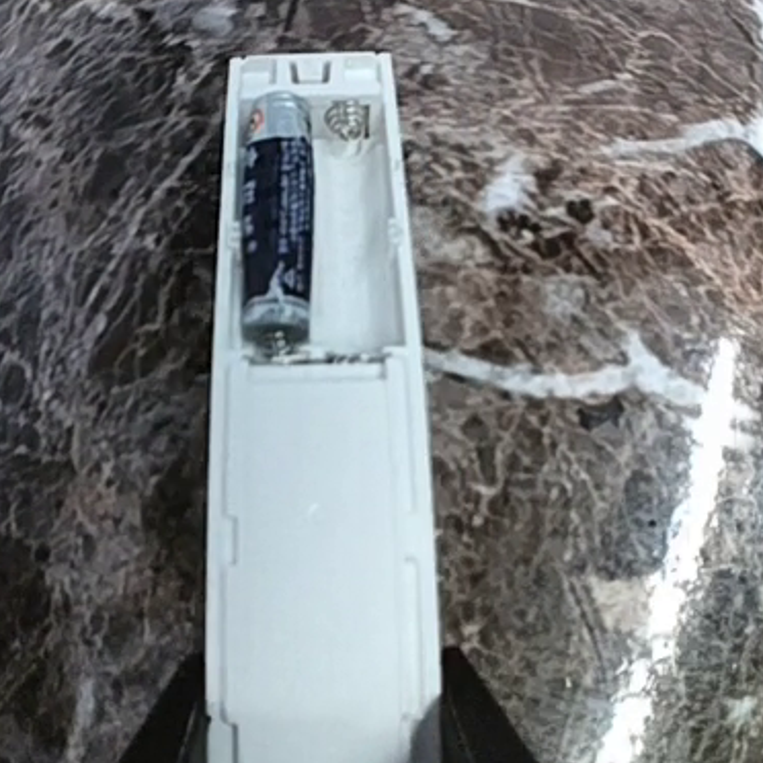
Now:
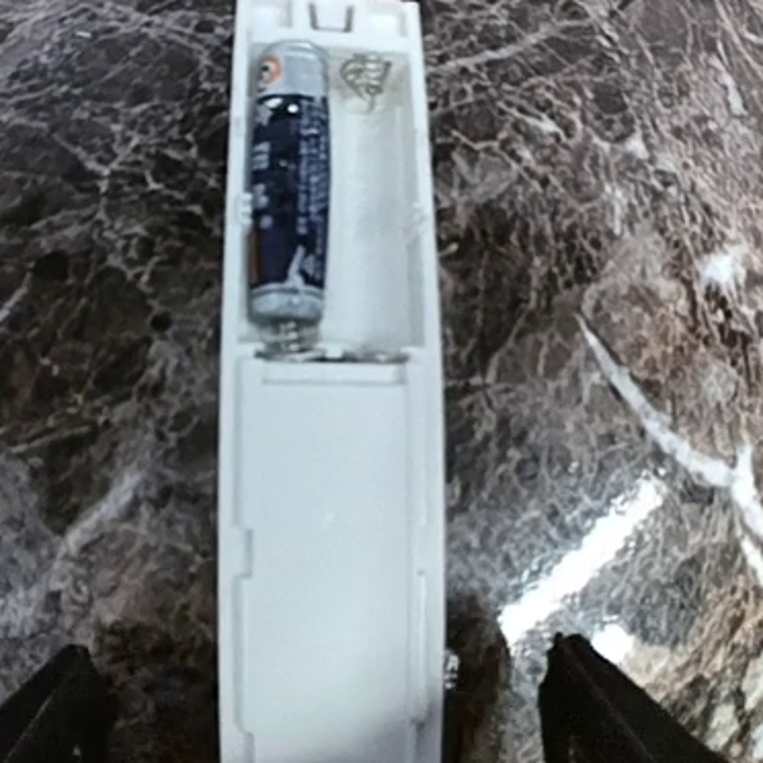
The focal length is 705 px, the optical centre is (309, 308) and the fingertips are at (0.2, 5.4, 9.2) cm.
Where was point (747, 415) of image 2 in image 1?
[612, 305]
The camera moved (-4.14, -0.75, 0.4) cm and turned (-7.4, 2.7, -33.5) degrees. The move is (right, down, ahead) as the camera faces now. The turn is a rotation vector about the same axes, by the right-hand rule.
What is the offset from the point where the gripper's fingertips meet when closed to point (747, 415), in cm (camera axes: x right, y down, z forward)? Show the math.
In image 1: (612, 305)
Lens distortion: too large to triangulate
Depth ~ 12.0 cm
Right of the camera ~ 8.7 cm
Down from the camera ~ 2.1 cm
From the fingertips = (right, down, depth) - fingertips = (8.7, 2.1, 12.0) - (0.2, 5.4, 9.2) = (8.5, -3.3, 2.8) cm
Between the fingers? no
